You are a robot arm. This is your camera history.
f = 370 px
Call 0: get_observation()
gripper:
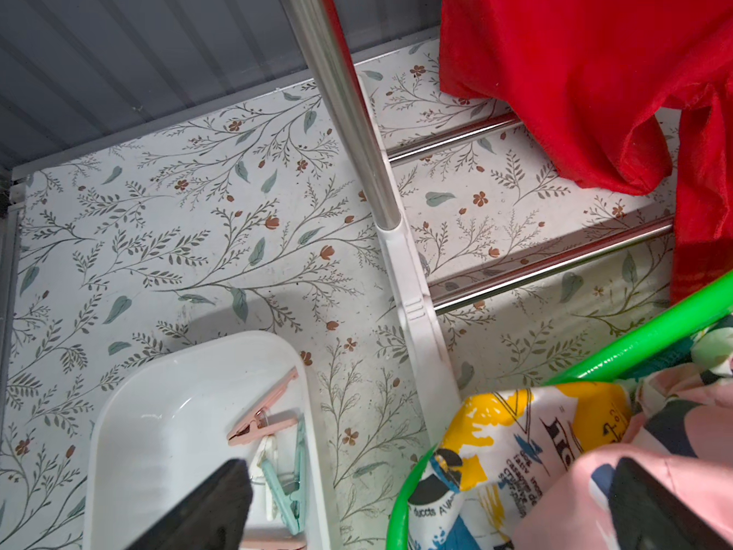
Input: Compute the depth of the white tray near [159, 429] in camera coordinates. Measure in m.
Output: About 0.353 m
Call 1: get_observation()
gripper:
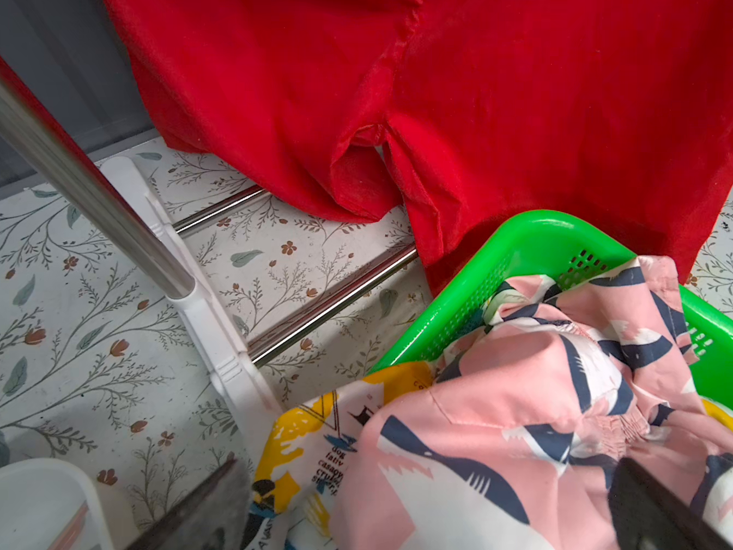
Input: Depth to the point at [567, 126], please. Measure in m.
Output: About 0.286 m
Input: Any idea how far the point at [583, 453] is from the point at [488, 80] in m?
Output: About 0.255 m
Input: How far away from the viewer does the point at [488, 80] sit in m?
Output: About 0.277 m
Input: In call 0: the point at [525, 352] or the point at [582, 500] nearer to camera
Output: The point at [582, 500]
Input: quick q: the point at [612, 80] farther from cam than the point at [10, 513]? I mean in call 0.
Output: Nope
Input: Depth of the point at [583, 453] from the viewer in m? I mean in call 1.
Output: About 0.189 m
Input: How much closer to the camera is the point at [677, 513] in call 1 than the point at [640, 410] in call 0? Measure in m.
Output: 0.127 m
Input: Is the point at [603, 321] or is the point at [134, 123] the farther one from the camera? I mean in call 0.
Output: The point at [134, 123]
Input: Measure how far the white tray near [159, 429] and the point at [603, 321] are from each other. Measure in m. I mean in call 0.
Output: About 0.401 m
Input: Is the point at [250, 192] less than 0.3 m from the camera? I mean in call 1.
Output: Nope
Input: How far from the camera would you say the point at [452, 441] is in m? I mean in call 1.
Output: About 0.163 m
